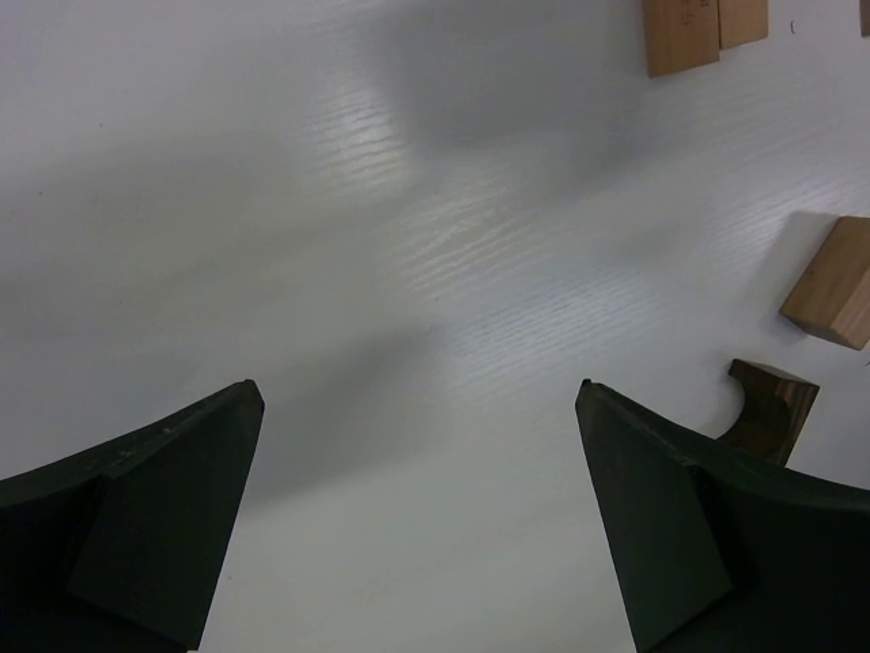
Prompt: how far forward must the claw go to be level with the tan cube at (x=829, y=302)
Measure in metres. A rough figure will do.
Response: 0.10

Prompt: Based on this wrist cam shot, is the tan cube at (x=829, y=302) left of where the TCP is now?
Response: No.

